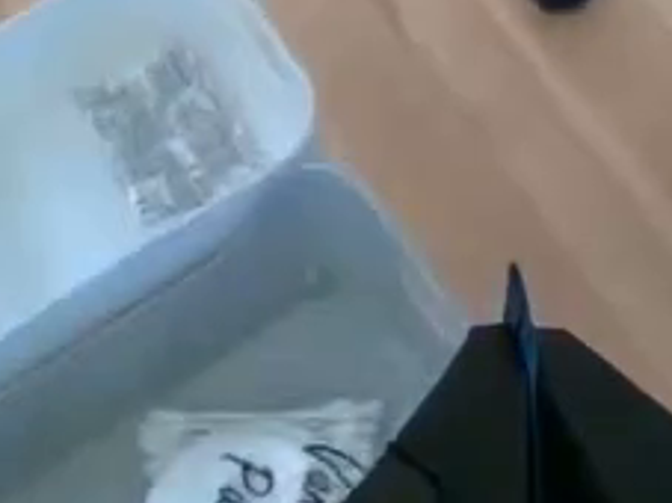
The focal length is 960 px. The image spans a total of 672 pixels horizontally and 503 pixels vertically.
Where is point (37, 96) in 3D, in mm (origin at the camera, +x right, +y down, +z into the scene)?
(-121, -64, 407)

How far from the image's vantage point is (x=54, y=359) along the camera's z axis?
0.31 m

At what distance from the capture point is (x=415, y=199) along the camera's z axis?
372mm

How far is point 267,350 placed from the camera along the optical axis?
0.35m

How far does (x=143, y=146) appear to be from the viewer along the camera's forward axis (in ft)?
1.31

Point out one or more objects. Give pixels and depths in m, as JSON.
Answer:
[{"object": "printed sachet", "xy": [164, 128], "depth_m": 0.400}]

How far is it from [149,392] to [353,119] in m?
0.13

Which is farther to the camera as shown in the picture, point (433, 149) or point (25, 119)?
point (25, 119)

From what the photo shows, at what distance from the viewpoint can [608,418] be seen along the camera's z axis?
3.14 inches

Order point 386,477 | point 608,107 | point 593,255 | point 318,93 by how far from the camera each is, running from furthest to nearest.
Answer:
point 318,93 → point 608,107 → point 593,255 → point 386,477

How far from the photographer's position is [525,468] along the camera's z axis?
74mm

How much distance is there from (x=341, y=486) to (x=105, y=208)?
155 mm

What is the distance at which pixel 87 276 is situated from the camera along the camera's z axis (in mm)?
293

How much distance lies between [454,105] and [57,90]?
0.538ft

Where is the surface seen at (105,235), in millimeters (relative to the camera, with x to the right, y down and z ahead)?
(-88, -7, 386)

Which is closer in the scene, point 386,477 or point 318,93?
point 386,477

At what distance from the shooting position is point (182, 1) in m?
0.40

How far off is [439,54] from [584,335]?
0.14 meters
